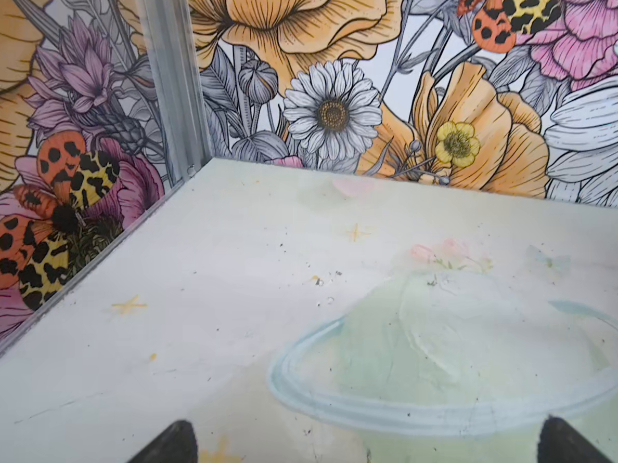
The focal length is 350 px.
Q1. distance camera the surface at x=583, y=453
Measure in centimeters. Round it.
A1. 7cm

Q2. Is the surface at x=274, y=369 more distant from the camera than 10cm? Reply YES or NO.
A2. YES

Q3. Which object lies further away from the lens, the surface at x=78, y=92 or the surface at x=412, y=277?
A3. the surface at x=78, y=92

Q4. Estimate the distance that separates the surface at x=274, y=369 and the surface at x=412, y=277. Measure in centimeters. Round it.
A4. 14cm

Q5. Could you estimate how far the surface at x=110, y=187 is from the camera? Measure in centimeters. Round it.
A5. 41cm

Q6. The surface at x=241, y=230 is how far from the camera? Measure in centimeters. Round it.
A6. 36cm

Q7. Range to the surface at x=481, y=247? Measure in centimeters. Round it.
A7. 33cm

